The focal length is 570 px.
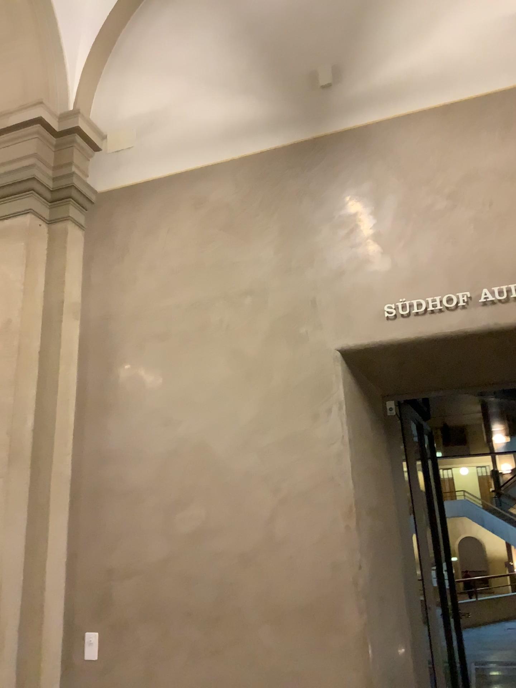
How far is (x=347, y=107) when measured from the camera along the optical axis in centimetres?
381

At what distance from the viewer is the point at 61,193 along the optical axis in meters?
4.14

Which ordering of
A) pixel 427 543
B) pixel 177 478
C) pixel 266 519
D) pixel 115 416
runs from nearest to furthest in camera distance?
pixel 266 519 → pixel 177 478 → pixel 115 416 → pixel 427 543

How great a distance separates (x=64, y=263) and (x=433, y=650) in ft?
11.8

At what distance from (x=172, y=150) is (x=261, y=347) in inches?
67.4

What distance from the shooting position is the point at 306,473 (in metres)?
3.21

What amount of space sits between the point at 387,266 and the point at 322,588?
72.4 inches

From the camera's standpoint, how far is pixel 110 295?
4004 mm

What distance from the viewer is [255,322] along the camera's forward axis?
3.59 metres

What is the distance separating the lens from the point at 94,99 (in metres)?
4.69

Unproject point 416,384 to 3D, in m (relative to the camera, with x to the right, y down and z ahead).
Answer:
(1.03, 0.31, 3.70)

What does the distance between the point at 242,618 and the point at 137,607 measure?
0.65 meters

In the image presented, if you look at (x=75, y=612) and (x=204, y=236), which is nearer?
(x=75, y=612)

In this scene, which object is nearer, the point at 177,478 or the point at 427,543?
the point at 177,478

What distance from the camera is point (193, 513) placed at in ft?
11.0

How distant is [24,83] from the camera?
4.31 m

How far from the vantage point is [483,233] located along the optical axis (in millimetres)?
3262

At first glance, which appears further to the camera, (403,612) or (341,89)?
(341,89)

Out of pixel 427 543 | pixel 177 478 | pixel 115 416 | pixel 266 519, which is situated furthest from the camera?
pixel 427 543

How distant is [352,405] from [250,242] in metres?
1.27

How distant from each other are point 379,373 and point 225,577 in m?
1.50

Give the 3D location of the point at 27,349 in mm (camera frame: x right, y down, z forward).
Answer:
(-1499, 83, 3730)

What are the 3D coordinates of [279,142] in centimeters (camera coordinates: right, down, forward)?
(15, -133, 392)
